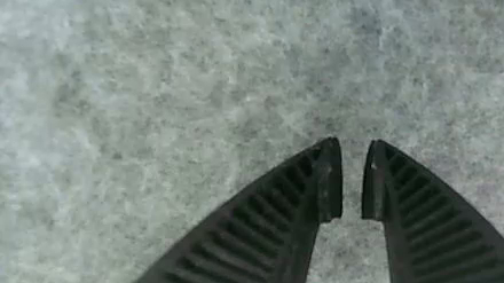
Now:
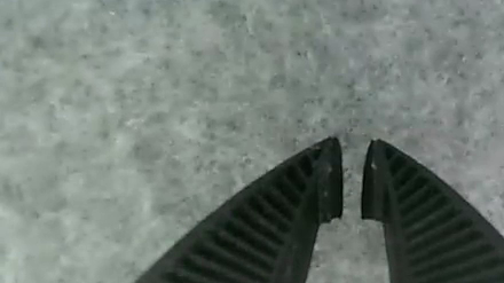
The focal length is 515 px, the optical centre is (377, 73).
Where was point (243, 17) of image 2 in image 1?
[379, 32]
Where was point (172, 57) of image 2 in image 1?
[302, 47]
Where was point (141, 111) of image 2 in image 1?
[254, 88]
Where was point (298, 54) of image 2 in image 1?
[415, 81]
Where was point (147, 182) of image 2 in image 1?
[235, 156]
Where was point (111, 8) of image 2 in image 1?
out of view
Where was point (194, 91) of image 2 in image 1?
[309, 84]
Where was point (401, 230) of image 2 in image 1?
on the gripper
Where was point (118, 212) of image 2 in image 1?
[198, 176]
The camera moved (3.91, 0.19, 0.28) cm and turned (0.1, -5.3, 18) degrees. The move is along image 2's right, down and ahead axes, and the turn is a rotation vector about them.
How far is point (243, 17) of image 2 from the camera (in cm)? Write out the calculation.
In image 1: (379, 32)
Lens distortion: small
Corrected for the turn = (379, 32) rotated by (-0.1, 5.3, -18) degrees = (413, 27)
Parallax in x = 413 - 243 = 170 px
Pixels from centre = 413 - 377 = 36 px
Depth = (focal length × move right - pixels from centre × move ahead) / parallax = (515 × 3.91 - 36 × 0.28) / 170 = (2013.65 - 10.08) / 170 = 2003.57 / 170 = 11.8 cm
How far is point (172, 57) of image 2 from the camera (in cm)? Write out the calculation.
In image 1: (302, 47)
Lens distortion: small
Corrected for the turn = (302, 47) rotated by (-0.1, 5.3, -18) degrees = (345, 65)
Parallax in x = 345 - 172 = 173 px
Pixels from centre = 345 - 377 = -32 px
Depth = (focal length × move right - pixels from centre × move ahead) / parallax = (515 × 3.91 - (-32) × 0.28) / 173 = (2013.65 - (-8.96)) / 173 = 2022.61 / 173 = 11.7 cm
